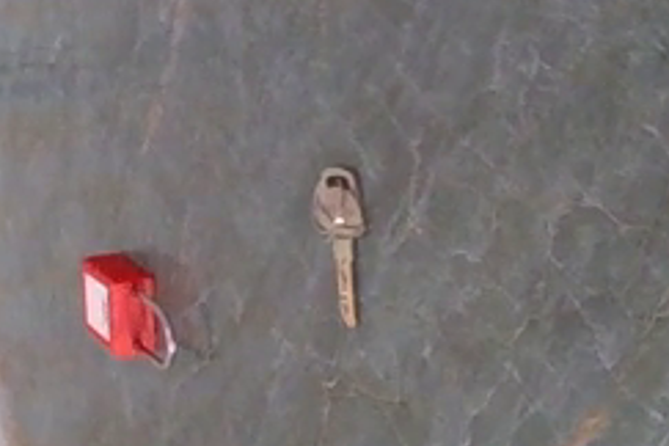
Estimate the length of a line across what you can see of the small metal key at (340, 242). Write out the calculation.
Actual size ~ 4.9 cm
Edge pixels: (340, 169), (340, 312)
Apparent size = 312 - 169 = 143 px
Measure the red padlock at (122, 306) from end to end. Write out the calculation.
Actual size ~ 5.3 cm
Edge pixels: (105, 255), (140, 359)
Apparent size = sqrt((140 - 105)**2 + (359 - 255)**2) = 110 px
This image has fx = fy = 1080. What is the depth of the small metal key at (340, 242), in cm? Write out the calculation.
Distance = focal length * actual size / apparent size = 1080 * 4.9 / 143 = 37.0 cm
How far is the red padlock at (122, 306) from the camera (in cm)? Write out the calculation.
Distance = focal length * actual size / apparent size = 1080 * 5.3 / 110 = 52.0 cm
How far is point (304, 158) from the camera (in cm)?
37.1
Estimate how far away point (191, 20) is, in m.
0.43
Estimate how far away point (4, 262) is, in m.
0.72
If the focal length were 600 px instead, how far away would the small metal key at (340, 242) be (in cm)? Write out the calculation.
Distance = focal length * actual size / apparent size = 600 * 4.9 / 143 = 20.6 cm
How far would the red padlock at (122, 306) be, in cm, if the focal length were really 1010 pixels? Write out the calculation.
Distance = focal length * actual size / apparent size = 1010 * 5.3 / 110 = 48.7 cm
